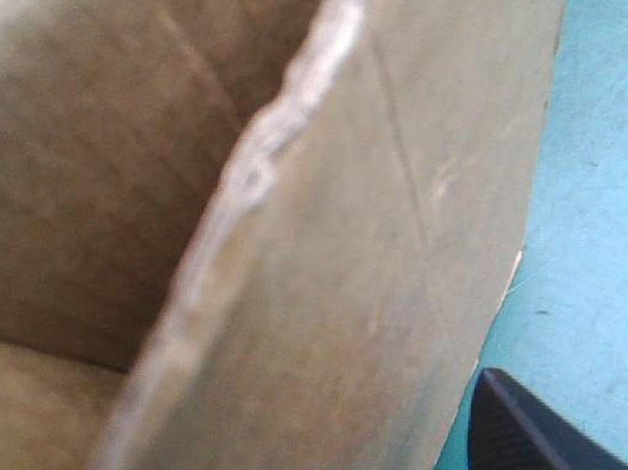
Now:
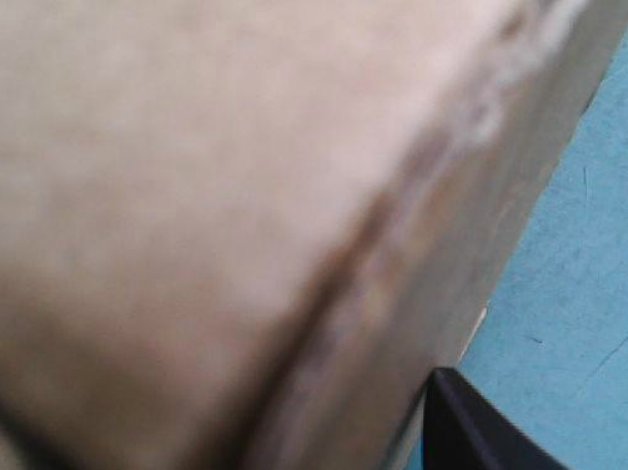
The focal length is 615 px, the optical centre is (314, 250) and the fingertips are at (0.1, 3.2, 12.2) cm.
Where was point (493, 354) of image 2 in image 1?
[550, 180]
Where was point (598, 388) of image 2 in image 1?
out of view
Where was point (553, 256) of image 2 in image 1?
[614, 83]
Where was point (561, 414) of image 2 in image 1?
[614, 229]
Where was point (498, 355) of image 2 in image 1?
[555, 180]
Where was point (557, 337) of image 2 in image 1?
[614, 159]
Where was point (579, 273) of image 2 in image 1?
out of view
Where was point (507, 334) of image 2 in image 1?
[564, 160]
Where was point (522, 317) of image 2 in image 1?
[580, 143]
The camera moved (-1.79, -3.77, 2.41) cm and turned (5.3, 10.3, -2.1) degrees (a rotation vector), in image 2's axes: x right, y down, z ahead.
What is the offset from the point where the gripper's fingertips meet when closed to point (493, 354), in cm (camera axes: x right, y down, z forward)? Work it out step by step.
Match in image 1: (550, 180)
Lens distortion: small
Without the rotation = (550, 180) rotated by (-5.3, -10.3, 2.1) degrees = (430, 246)
Parallax in y = 246 - 354 = -108 px
Pixels from centre = 246 - 250 = -4 px
Depth = (focal length * move down - pixels from centre * move ahead) / parallax = (615 * (-3.77) - (-4) * 2.41) / (-108) = (-2318.55 - (-9.64)) / (-108) = -2308.91 / (-108) = 21.4 cm
Right of the camera = (x - centre x) * depth / focal length = (493 - 314) * 21.4 / 615 = 6.2 cm
Down from the camera = (y - centre y) * depth / focal length = (354 - 250) * 21.4 / 615 = 3.6 cm
Offset = (right, down, depth) - fingertips = (6.2, 3.6, 21.4) - (0.1, 3.2, 12.2) = (6.1, 0.4, 9.2) cm
Between the fingers? no
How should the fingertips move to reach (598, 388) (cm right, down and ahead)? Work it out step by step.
Match in image 1: out of view, so can't triangulate
Estimated depth ≈ 20.6 cm
Right of the camera = (x - centre x) * depth / focal length = (598 - 314) * 20.6 / 615 = 9.5 cm
Down from the camera = (y - centre y) * depth / focal length = (388 - 250) * 20.6 / 615 = 4.6 cm
Offset = (right, down, depth) - fingertips = (9.5, 4.6, 20.6) - (0.1, 3.2, 12.2) = (9.4, 1.4, 8.4) cm
Between the fingers? no
